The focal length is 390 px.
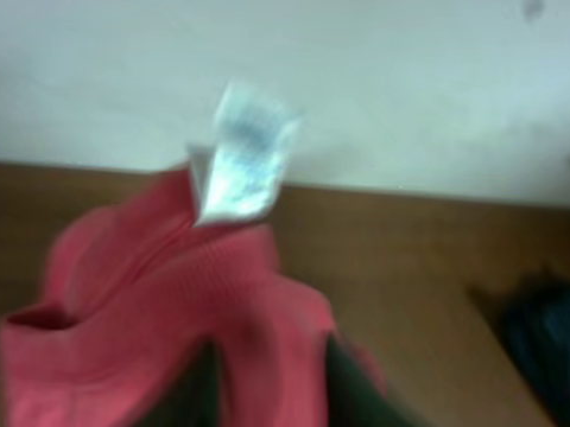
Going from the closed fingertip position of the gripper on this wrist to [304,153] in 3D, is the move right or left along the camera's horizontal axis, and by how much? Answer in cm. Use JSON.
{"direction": "right", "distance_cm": 3.0}

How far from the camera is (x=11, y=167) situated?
0.45 m

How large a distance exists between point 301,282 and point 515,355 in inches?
13.71

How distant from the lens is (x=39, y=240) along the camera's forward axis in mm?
424

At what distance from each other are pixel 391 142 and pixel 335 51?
196 millimetres

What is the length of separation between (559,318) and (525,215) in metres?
0.28

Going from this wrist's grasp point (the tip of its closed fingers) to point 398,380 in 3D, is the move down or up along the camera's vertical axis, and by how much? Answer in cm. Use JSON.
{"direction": "down", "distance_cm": 18.0}

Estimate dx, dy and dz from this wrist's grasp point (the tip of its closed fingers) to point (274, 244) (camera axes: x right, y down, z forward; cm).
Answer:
(-1.1, 0.9, 43.6)

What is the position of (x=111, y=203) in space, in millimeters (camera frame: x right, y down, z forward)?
(-218, -13, 476)

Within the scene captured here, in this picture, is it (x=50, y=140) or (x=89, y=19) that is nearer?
(x=89, y=19)

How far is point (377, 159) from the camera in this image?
0.58 m

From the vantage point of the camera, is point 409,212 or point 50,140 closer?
point 50,140

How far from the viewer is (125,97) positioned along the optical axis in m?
0.40

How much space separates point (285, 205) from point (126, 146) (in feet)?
0.76

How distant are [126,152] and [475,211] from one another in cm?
60.7

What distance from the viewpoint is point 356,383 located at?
0.07 meters

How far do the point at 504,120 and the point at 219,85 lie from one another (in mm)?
398

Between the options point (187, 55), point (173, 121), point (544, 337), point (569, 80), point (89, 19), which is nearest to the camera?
point (89, 19)

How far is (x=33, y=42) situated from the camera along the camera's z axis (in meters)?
0.33

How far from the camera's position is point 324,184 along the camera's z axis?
2.028ft

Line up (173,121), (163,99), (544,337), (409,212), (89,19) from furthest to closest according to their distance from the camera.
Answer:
(409,212) → (544,337) → (173,121) → (163,99) → (89,19)

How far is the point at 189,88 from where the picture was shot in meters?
0.40

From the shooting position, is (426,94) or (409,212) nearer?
(426,94)

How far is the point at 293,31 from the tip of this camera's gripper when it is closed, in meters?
0.34

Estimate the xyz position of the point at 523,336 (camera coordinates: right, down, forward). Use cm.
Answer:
(34.7, 17.9, 56.8)

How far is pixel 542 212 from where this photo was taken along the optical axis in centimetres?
79.6

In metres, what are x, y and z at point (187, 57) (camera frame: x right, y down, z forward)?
(-0.094, -0.150, 0.367)
